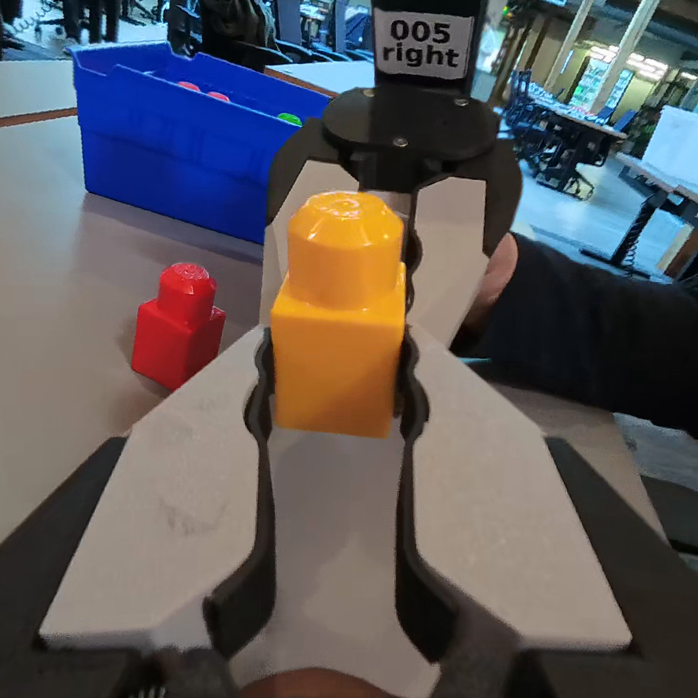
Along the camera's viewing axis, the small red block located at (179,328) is 25 centimeters out.
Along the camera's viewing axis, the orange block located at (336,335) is 12 centimeters out.
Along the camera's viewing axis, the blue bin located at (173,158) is 41 centimeters out.
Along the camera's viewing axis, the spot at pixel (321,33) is 514 centimeters out.
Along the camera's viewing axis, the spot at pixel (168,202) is 44 centimeters out.
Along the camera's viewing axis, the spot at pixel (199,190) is 43 centimeters out.
